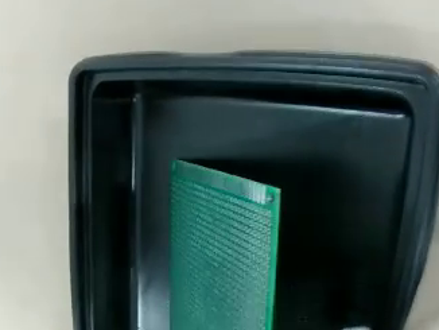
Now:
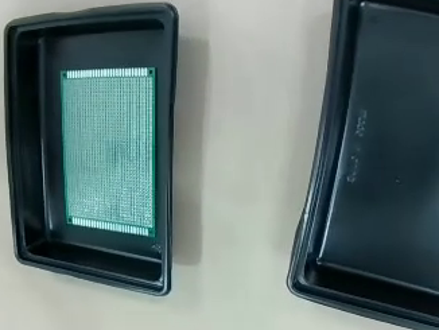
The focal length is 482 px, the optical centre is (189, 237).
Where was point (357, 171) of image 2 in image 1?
out of view
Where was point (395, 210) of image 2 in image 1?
out of view
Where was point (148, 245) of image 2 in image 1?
out of view
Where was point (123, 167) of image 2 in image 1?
out of view
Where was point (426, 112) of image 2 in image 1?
out of view
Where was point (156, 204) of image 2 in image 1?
out of view
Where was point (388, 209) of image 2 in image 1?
out of view
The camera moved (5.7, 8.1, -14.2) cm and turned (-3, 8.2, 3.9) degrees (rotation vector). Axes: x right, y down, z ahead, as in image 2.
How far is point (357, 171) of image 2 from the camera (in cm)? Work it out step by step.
Same point in image 1: out of view, so can't triangulate
Estimated depth ≈ 27.5 cm
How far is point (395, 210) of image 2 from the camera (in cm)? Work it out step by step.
Same point in image 1: out of view, so can't triangulate
Estimated depth ≈ 27.2 cm
